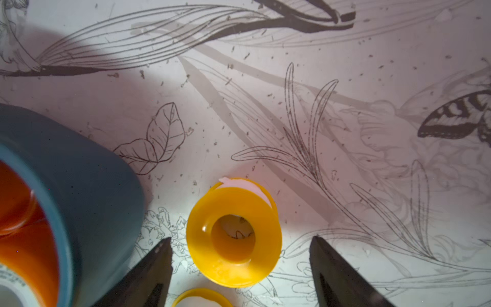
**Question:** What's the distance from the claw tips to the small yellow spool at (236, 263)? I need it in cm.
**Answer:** 1.5 cm

